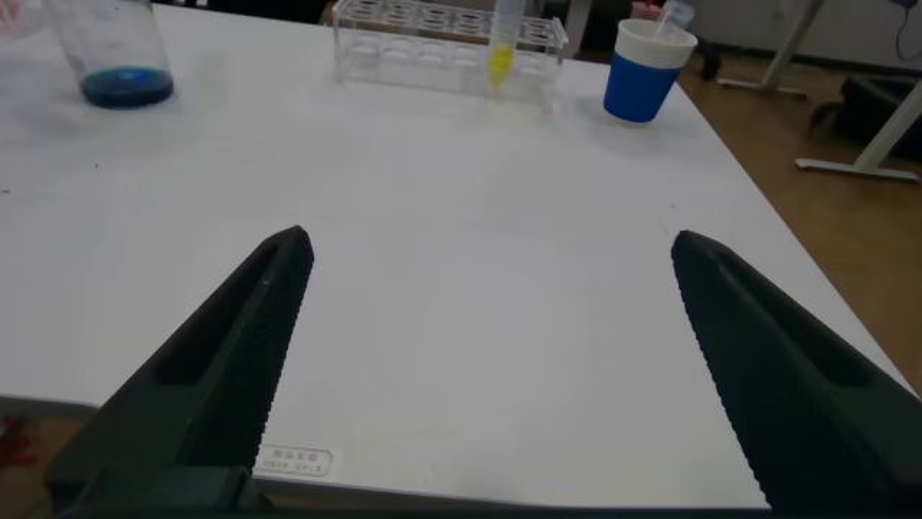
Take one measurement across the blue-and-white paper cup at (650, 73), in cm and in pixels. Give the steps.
True size ≈ 6.4 cm
Endpoints: (611, 65), (674, 79)
Apparent size = √((674 − 611)² + (79 − 65)²) = 65 px
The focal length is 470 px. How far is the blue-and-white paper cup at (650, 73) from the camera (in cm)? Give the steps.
Distance from the camera = focal length × true size ÷ apparent size = 470 × 6.4 ÷ 65 = 46.3 cm
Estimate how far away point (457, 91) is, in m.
0.518
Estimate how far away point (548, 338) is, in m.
0.287
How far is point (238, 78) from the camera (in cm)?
48.7
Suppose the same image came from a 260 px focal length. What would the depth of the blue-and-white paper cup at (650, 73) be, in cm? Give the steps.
Distance from the camera = focal length × true size ÷ apparent size = 260 × 6.4 ÷ 65 = 25.6 cm
